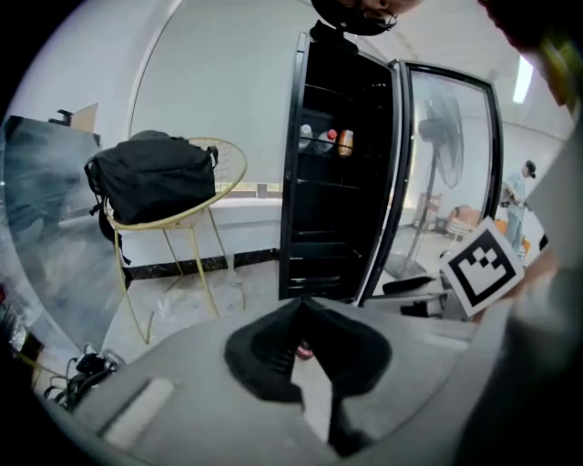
point x=260, y=136 depth (from camera) = 837 mm
point x=194, y=133 ↔ point x=252, y=240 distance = 800 mm
sensor-to-point x=220, y=168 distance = 766 mm
point x=252, y=240 camera range = 809 mm
front-most of point x=384, y=217, point x=359, y=286 = Point x=384, y=217
